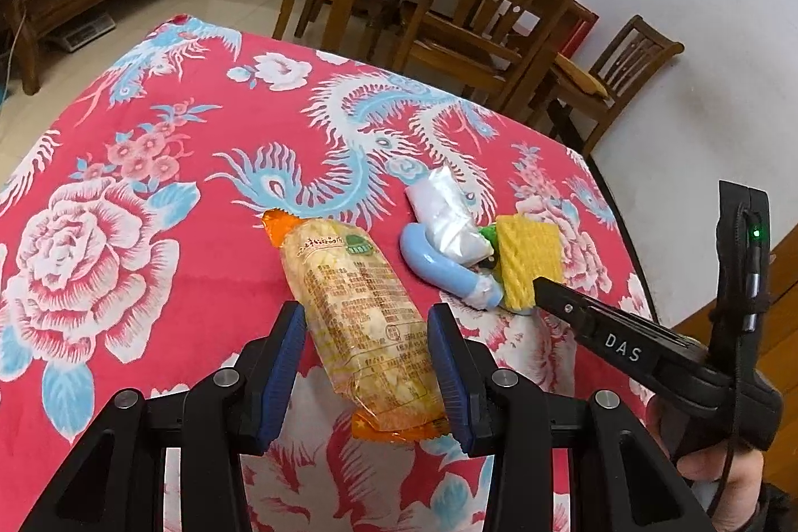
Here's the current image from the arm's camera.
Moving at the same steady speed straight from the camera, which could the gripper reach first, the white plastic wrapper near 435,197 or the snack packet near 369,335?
The snack packet.
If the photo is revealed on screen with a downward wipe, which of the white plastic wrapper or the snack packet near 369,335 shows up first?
The white plastic wrapper.
